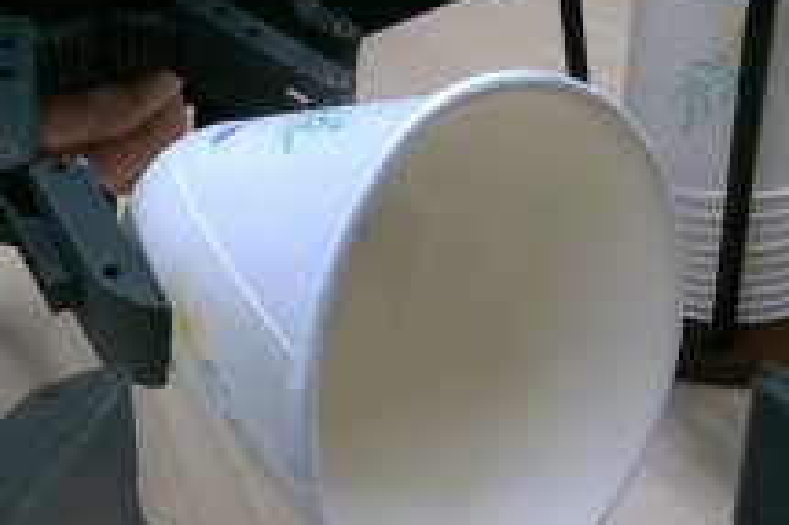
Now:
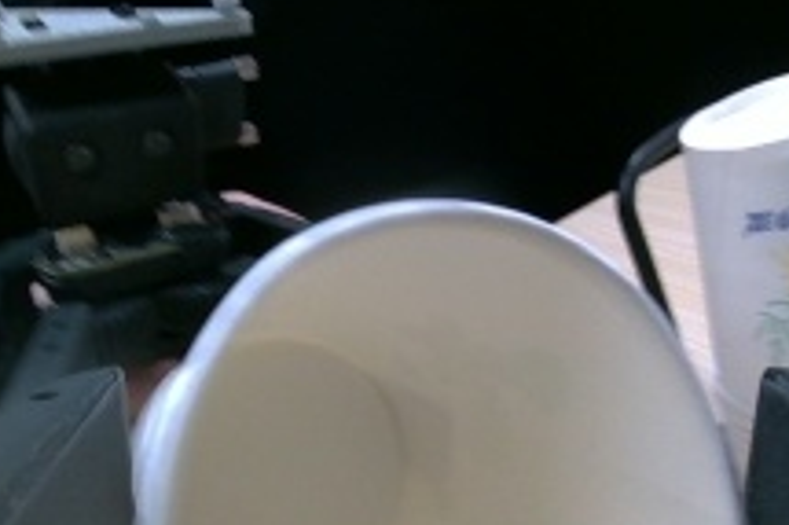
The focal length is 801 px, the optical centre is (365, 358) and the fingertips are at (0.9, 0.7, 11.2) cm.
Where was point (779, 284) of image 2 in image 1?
[709, 44]
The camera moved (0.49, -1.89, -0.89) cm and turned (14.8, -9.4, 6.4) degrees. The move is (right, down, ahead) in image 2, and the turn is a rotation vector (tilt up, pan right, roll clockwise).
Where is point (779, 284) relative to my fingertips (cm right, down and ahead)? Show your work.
Match in image 1: (709, 44)
Lens distortion: small
Corrected for the turn = (709, 44) rotated by (-14.8, 9.4, -6.4) degrees = (818, 206)
Parallax in y = 206 - 284 = -78 px
Pixels from centre = 206 - 358 = -152 px
Depth = (focal length * move down - pixels from centre * move ahead) / parallax = (801 * (-1.89) - (-152) * (-0.89)) / (-78) = (-1513.89 - 135.28) / (-78) = -1649.17 / (-78) = 21.1 cm
Right of the camera ~ 11.1 cm
Down from the camera ~ -2.0 cm
Offset = (right, down, depth) - fingertips = (11.1, -2.0, 21.1) - (0.9, 0.7, 11.2) = (10.2, -2.7, 9.9) cm
Between the fingers? no
